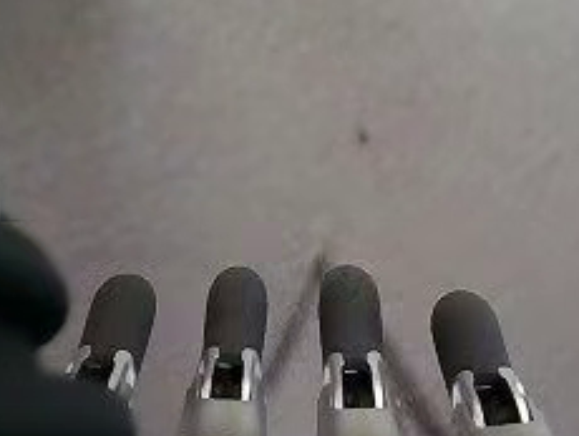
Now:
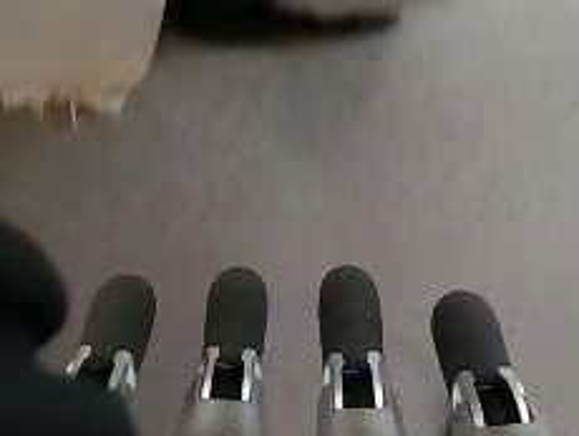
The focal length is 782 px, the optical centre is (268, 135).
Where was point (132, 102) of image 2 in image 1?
out of view
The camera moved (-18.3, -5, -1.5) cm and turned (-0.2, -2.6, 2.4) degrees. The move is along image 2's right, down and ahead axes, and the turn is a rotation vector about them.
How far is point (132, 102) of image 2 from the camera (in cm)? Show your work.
In image 1: out of view, so can't triangulate
Depth ≈ 56.1 cm
